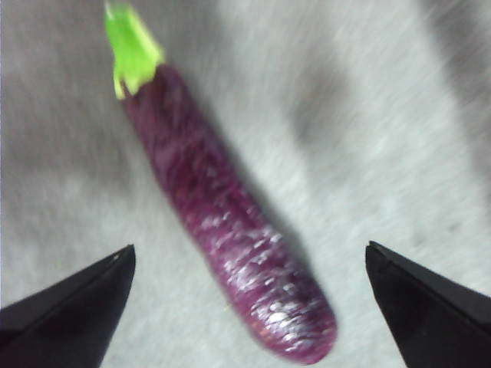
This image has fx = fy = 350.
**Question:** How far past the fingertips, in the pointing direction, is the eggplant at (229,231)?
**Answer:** 18 millimetres along the approach axis.

